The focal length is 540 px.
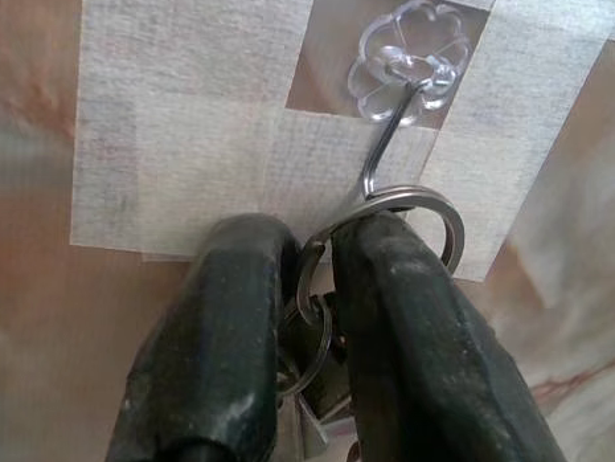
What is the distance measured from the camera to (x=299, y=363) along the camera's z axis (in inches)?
4.57

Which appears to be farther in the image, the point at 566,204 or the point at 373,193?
the point at 566,204

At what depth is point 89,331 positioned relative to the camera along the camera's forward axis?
108mm

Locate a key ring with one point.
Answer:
(423, 203)

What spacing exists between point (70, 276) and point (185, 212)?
2.5 centimetres

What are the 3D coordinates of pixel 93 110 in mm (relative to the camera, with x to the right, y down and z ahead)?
(-35, -19, 83)

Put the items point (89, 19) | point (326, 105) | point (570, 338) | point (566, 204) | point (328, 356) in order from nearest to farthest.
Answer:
point (89, 19)
point (326, 105)
point (328, 356)
point (566, 204)
point (570, 338)

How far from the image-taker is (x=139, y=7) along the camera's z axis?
0.251ft

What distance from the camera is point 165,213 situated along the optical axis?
0.10 meters

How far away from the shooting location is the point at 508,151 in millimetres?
119

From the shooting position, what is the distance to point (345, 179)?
4.21 inches

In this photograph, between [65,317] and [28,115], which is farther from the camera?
[65,317]

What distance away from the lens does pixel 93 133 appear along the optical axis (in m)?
0.09

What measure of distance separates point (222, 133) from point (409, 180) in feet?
0.14

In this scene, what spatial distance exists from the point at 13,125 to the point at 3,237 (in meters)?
0.02

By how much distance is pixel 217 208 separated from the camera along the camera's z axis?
10.1cm

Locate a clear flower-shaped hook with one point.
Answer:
[410,62]

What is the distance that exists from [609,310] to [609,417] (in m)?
0.08

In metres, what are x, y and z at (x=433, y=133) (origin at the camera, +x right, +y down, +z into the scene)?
(0.025, -0.019, 0.107)
